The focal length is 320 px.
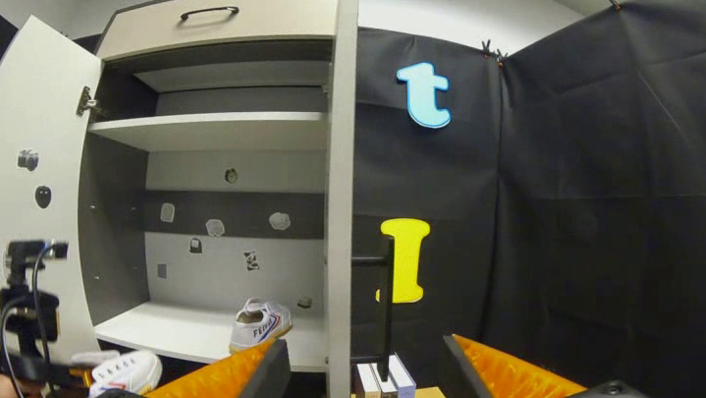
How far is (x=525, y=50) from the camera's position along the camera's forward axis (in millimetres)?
997

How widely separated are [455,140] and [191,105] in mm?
887

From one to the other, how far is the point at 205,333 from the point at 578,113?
1172 millimetres

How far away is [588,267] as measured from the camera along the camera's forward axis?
69.5cm

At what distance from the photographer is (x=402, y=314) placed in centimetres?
107.2

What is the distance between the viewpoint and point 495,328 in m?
1.053

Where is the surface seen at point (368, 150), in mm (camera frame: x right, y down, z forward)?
(53, -184, 1053)

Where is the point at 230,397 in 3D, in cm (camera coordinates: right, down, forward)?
(-4.5, 8.0, 8.7)

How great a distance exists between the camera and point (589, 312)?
0.655 metres

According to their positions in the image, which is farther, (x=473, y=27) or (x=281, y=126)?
(x=473, y=27)

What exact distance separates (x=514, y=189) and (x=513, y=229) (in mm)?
169

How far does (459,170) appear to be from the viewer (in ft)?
3.641

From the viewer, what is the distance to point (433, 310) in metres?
1.091

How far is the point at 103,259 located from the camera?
1.646 feet

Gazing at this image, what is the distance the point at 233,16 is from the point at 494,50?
3.905 feet

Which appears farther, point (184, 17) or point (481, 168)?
point (481, 168)

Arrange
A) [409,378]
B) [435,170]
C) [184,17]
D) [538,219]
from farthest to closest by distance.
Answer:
[435,170] > [538,219] > [409,378] > [184,17]

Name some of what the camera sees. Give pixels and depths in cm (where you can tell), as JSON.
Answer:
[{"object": "drawer", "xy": [213, 22], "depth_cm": 45.2}, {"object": "shelved shoe", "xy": [257, 323], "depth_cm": 50.6}, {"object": "held shoe", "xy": [125, 372]}]
